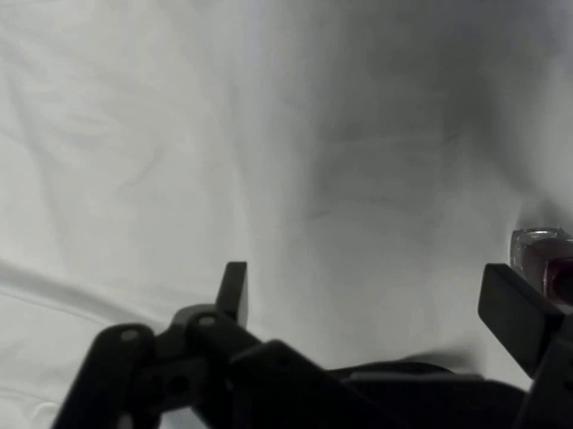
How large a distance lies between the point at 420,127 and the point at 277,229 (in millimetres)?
102

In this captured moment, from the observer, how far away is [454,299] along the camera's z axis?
27.2cm

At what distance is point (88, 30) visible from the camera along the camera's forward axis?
0.802 feet

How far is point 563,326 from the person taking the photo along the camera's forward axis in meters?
0.12

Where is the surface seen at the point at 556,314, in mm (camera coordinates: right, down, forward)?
(76, 28, 124)

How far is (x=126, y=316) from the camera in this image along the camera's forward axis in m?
0.30

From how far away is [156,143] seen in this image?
26.2 centimetres

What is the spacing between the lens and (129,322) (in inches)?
11.94

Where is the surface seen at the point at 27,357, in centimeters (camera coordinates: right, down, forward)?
(-19.0, 10.5, 31.9)

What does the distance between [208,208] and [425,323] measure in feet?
0.51

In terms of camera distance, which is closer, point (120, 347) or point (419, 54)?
point (120, 347)

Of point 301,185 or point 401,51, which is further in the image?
point 301,185

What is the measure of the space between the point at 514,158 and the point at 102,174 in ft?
0.79

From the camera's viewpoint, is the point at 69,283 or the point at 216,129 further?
the point at 69,283

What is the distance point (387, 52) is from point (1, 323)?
12.57 inches

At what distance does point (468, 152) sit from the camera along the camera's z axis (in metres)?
0.24

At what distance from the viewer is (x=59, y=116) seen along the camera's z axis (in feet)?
0.86

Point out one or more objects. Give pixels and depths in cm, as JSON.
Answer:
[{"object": "wrinkled white cloth", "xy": [108, 148], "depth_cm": 26.6}]
